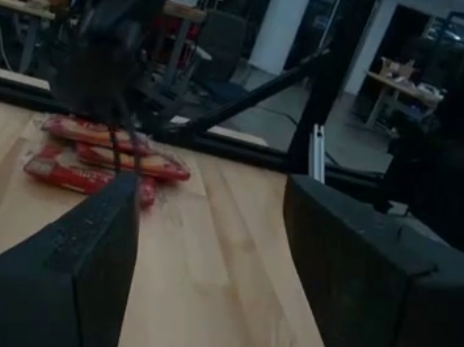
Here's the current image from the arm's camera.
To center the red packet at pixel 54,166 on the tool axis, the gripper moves 16.5 cm to the left and 17.7 cm down.
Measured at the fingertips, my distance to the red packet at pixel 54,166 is 44.7 cm.
